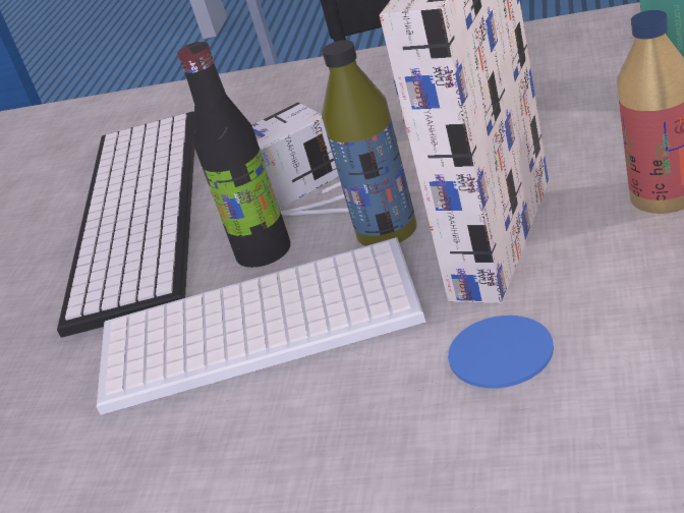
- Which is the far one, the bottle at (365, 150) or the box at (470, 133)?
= bottle
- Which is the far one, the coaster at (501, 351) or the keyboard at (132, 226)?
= keyboard
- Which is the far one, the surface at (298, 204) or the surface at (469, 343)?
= surface at (298, 204)
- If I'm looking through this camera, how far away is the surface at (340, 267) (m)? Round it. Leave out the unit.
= 1.02
